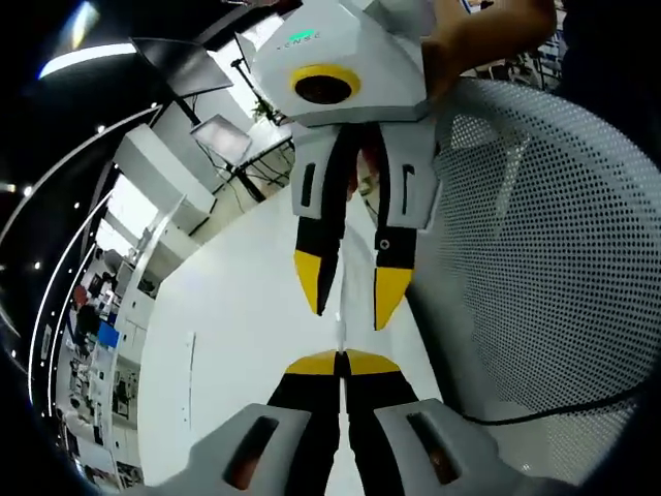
Q: What's the depth to the surface at (421, 168), in inches? Just the number.
A: 4.3
Q: How far away does the surface at (154, 315) sit from the point where this was shot, in inches? Just the number.
A: 32.1
Q: How far back from the surface at (416, 293) is the surface at (225, 304) along the optical axis, in inches? Just the number.
A: 8.3
Q: How far away does the surface at (187, 224) sit from the point where this was shot, in inches? Just the number.
A: 147.8
Q: Can you see whether the surface at (392, 128) or the surface at (423, 283) is farther from the camera?
A: surface at (423, 283)
Q: how far the surface at (392, 128) from the surface at (423, 283)
(Unit: inches) Just the number.
A: 9.1
